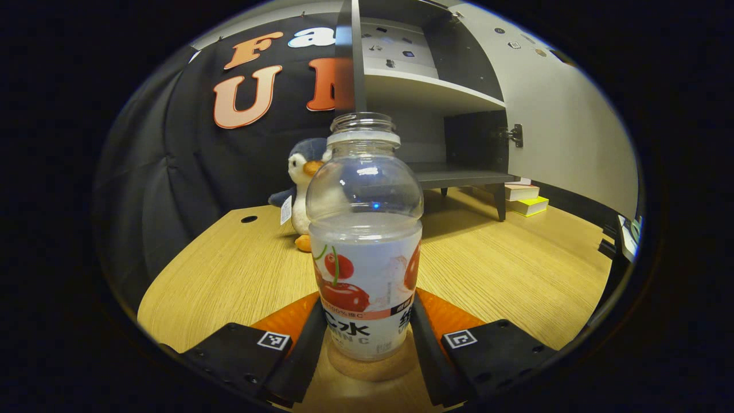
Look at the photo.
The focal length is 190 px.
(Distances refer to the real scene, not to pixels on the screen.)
The Euclidean distance from the point at (307,157) to the point at (327,296) measures 25 cm.
Between the point at (246,184) and the point at (328,254), the one that lies farther from the camera is the point at (246,184).
Between the point at (346,82) and the point at (327,296), the more distant from the lens is the point at (346,82).
The point at (326,154) is at a depth of 29 cm.
In the real scene, the point at (246,184) and the point at (408,221) are separated by 72 cm, point to point.
Of the point at (408,221) and the point at (307,157), the one farther from the camera is the point at (307,157).
From the point at (328,254) to the point at (346,82) it is 32 cm.
